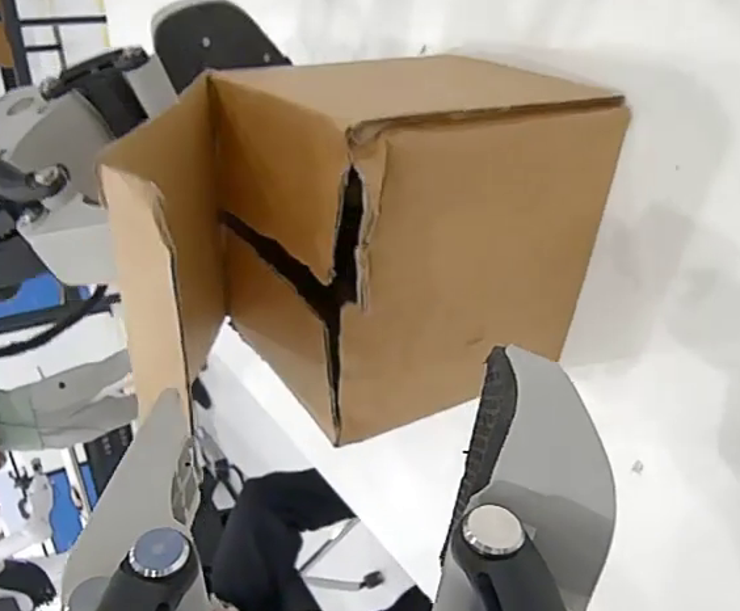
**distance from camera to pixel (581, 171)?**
16.6 cm

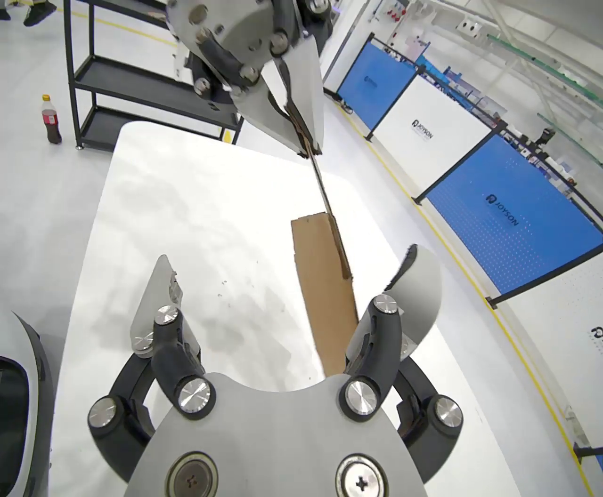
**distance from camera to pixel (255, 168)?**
49.0 cm

